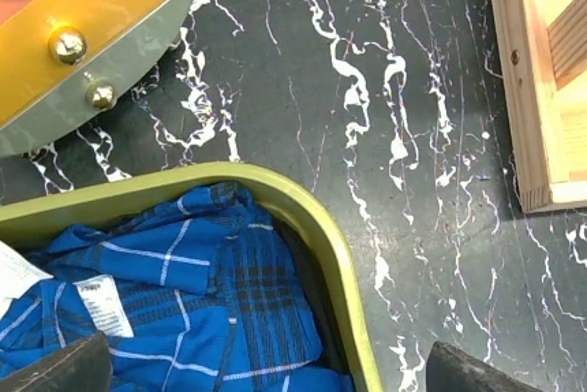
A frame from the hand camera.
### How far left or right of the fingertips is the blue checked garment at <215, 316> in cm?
Roughly 3.6 cm left for the blue checked garment at <215, 316>.

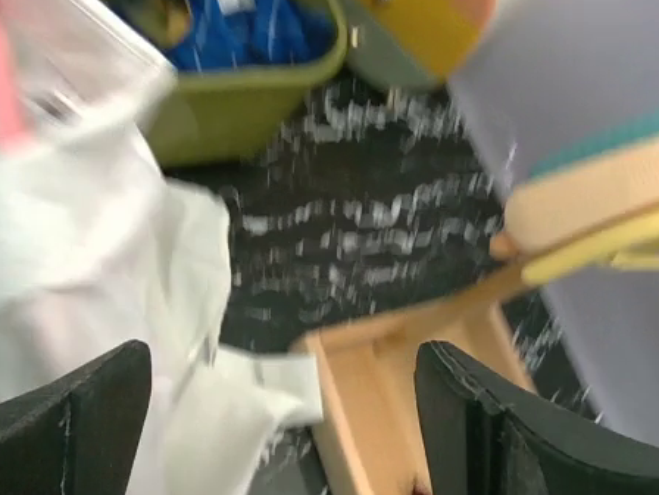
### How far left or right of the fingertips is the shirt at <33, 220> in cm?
Roughly 7.4 cm left for the shirt at <33, 220>.

